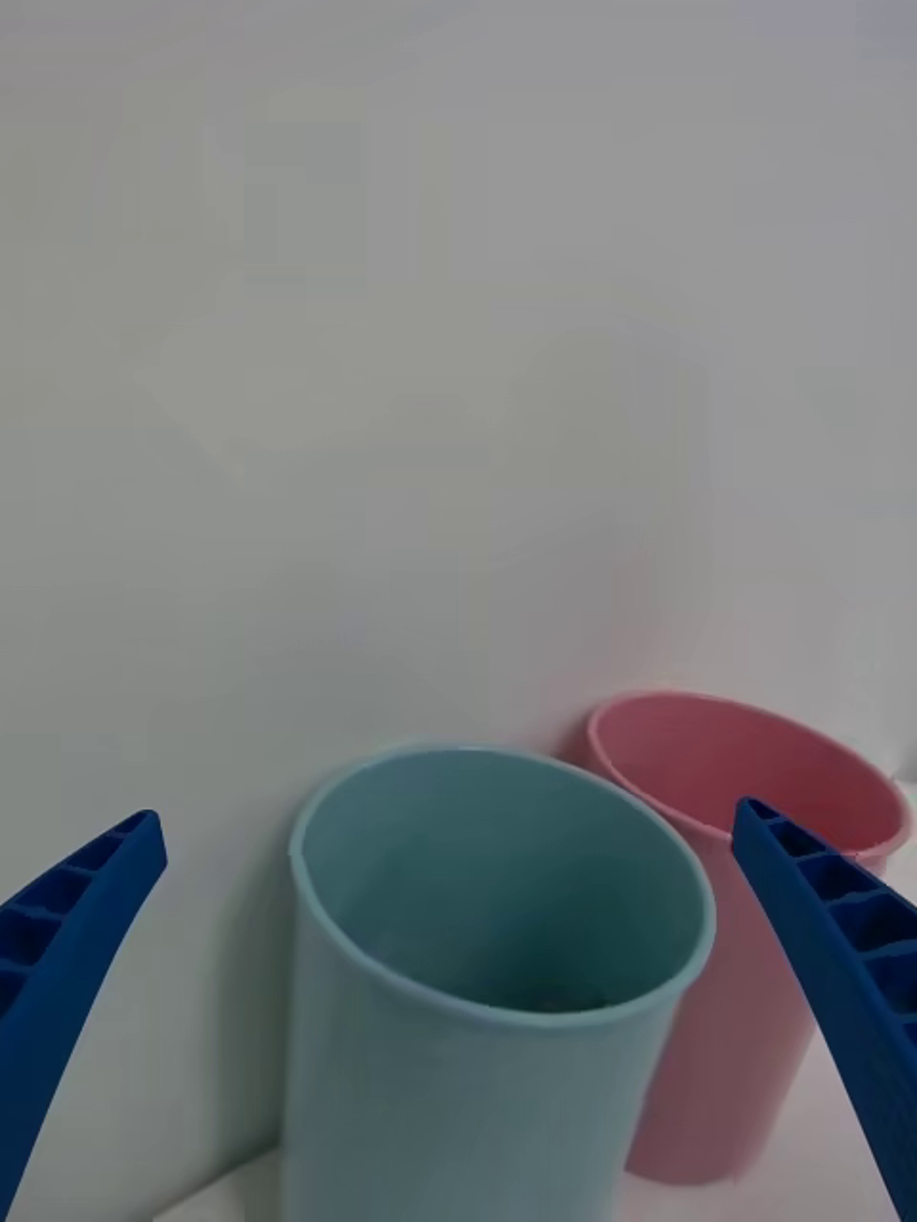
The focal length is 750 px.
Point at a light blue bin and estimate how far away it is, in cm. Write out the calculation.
Pixel: (476, 1108)
Opposite edges: (294, 983), (682, 993)
Span in the image = sqrt((682 - 294)^2 + (993 - 983)^2) = 388 px
True span: about 13.5 cm
Depth = focal length * true span / span in the image = 750 * 13.5 / 388 = 26.1 cm
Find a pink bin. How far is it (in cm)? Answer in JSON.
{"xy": [726, 753], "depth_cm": 47.5}
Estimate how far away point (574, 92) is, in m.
0.296
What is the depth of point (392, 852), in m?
0.361
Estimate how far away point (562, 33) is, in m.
0.284
